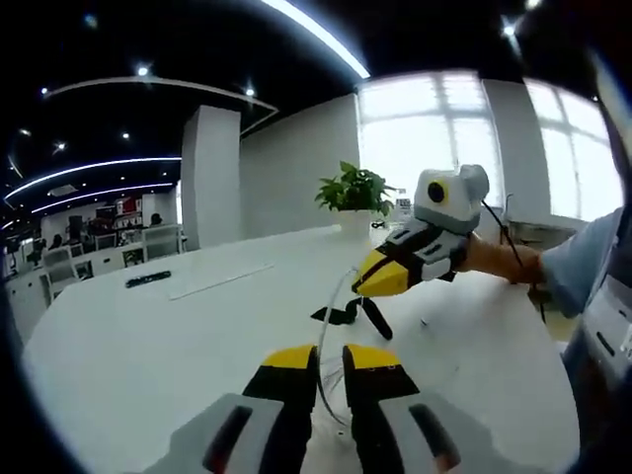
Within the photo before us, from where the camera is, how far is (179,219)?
376.9cm

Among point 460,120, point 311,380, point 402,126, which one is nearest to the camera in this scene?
point 311,380

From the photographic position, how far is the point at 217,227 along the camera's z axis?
2454mm

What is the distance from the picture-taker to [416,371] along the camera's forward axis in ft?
0.480

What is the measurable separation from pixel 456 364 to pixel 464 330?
0.217ft

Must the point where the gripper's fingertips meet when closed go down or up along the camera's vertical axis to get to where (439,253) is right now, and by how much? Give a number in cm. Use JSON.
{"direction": "up", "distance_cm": 4.7}

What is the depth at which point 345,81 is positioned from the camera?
2180 millimetres

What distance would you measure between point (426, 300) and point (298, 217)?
2.889m

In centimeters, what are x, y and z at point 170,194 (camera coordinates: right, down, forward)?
(-387.1, -137.7, 399.2)

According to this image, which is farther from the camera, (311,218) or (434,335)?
(311,218)

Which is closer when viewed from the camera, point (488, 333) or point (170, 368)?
point (170, 368)

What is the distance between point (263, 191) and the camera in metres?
3.388

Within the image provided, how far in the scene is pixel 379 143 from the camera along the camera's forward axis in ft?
7.601

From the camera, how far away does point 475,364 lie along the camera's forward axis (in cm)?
13.3

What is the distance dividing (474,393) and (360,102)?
120.62 inches

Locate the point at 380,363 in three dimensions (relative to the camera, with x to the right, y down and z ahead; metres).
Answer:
(0.026, 0.054, 0.086)

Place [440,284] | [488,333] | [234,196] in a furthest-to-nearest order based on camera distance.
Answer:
1. [234,196]
2. [440,284]
3. [488,333]

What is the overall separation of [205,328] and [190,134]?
307.7 cm

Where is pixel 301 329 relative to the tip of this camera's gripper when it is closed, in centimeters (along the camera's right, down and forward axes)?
(-2.6, 4.4, 11.0)

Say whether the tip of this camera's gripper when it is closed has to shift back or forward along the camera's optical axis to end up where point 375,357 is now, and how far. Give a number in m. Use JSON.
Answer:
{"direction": "back", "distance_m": 0.033}

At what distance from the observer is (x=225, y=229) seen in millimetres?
2555

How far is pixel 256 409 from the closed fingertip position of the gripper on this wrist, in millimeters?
76

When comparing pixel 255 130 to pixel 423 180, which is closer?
pixel 423 180

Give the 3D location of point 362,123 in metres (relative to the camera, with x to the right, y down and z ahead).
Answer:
(0.482, -1.653, 2.367)

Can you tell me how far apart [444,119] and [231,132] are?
281.1cm

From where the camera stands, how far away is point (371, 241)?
81.3 cm

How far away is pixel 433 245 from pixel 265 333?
0.213 metres
